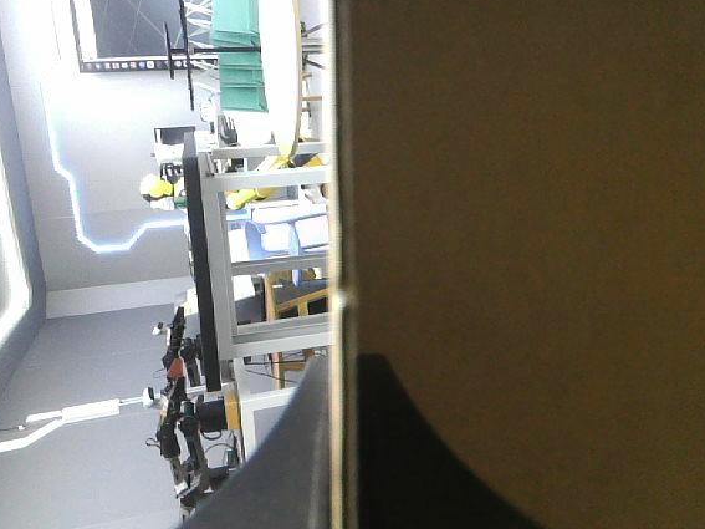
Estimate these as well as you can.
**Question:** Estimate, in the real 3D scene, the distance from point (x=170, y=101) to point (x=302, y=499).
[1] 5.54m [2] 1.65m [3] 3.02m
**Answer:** [1]

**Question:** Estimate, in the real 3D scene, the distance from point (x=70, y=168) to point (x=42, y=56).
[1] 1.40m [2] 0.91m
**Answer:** [2]

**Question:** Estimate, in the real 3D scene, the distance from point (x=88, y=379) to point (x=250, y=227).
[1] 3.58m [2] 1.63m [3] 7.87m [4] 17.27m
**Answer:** [2]

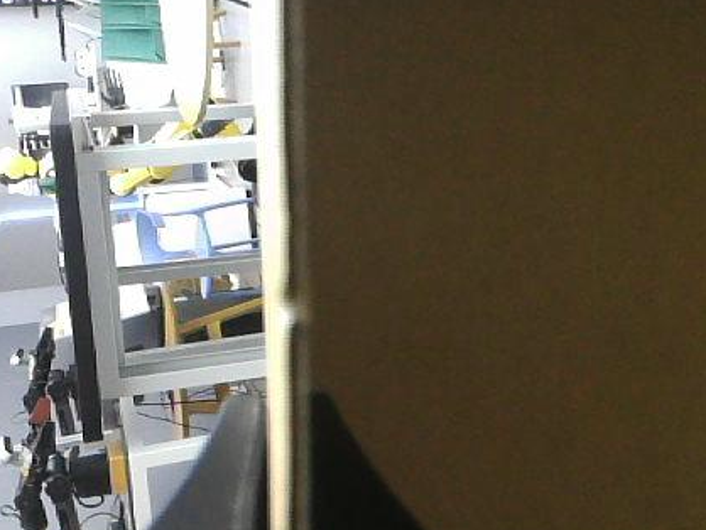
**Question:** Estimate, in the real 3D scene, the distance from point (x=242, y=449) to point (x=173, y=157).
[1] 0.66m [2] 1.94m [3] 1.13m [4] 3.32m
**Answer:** [2]

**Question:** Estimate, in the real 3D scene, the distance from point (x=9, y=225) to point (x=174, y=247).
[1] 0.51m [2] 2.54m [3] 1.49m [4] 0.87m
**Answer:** [3]

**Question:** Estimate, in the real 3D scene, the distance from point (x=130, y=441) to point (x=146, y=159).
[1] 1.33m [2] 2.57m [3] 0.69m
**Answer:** [3]

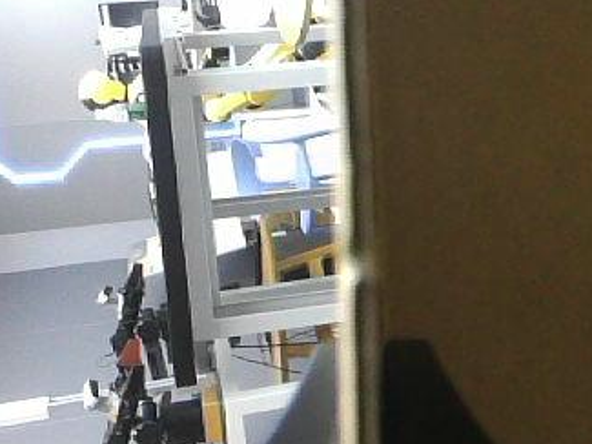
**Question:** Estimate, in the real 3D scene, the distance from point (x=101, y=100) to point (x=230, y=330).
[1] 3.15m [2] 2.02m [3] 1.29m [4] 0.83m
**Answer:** [2]

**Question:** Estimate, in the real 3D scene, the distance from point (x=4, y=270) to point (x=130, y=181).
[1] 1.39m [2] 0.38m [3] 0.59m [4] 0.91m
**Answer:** [4]

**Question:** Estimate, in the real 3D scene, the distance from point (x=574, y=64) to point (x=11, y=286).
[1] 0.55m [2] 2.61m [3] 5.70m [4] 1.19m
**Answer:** [3]

